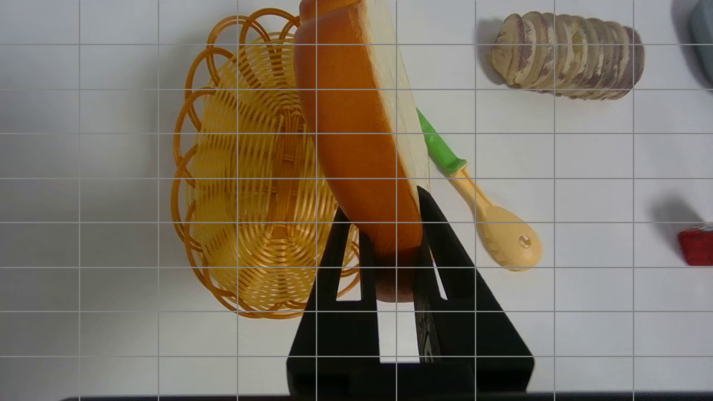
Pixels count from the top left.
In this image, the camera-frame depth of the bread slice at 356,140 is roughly 8.8 centimeters.
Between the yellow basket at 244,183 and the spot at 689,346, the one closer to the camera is the yellow basket at 244,183.
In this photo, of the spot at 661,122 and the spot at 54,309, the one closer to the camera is the spot at 54,309.
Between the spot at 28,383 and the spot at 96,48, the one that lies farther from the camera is the spot at 96,48.
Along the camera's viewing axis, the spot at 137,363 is 20.9 centimeters out.
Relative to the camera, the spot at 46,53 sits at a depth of 22.7 centimeters.
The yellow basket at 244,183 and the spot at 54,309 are 12.8 centimeters apart.
